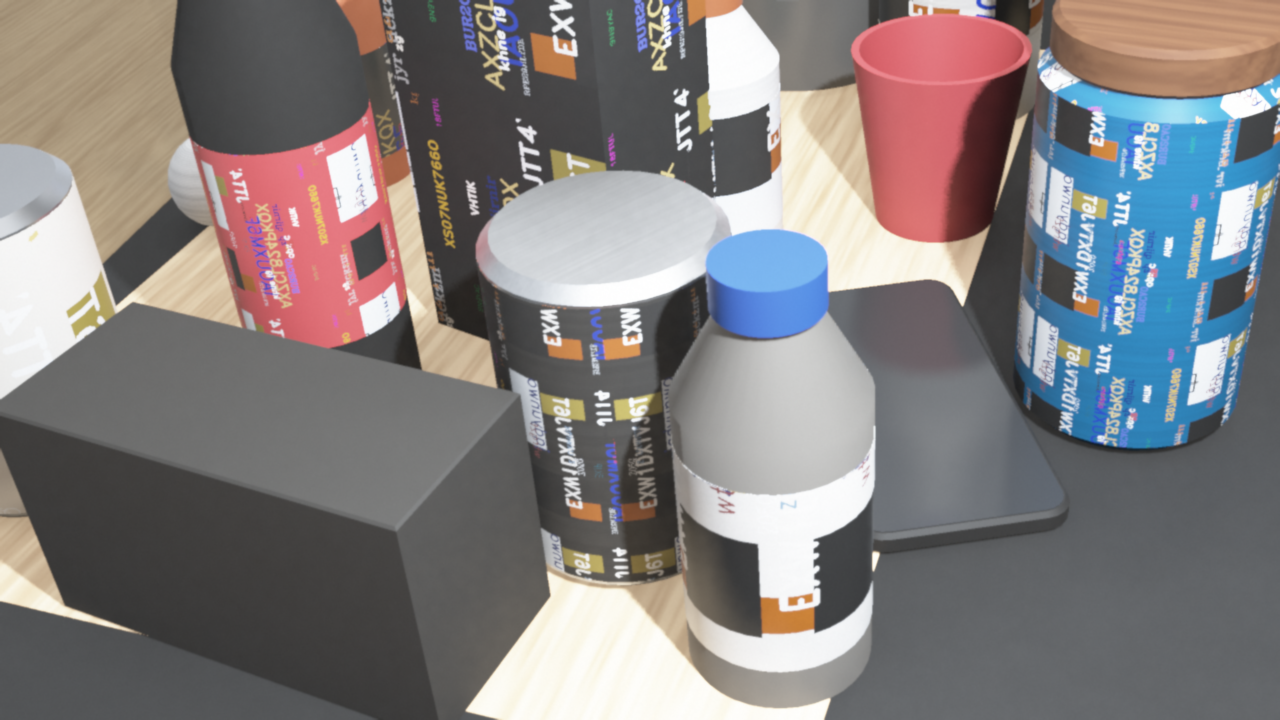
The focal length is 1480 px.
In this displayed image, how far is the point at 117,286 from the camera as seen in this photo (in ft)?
2.098

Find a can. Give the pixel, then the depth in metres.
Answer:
(600, 356), 0.407 metres

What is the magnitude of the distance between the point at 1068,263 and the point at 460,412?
197 mm

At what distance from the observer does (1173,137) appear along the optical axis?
42.5 cm

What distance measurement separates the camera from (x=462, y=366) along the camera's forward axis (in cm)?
56.8

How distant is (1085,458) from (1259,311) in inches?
4.59

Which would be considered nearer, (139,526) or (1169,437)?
(139,526)

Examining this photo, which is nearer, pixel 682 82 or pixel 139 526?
pixel 139 526

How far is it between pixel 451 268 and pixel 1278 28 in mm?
300

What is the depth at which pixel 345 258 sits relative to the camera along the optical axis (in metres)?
0.498

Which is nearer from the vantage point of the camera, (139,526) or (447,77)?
(139,526)

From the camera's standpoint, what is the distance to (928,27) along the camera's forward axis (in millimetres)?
621

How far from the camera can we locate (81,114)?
2.375 metres

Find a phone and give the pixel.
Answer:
[943, 424]

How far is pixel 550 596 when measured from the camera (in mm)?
459

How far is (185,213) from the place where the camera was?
66.2 centimetres

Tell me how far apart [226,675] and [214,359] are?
0.095 m

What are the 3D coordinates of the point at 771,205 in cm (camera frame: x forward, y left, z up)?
(60.0, -5.3, 6.3)

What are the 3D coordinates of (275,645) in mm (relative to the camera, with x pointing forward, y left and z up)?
(427, 105, -82)
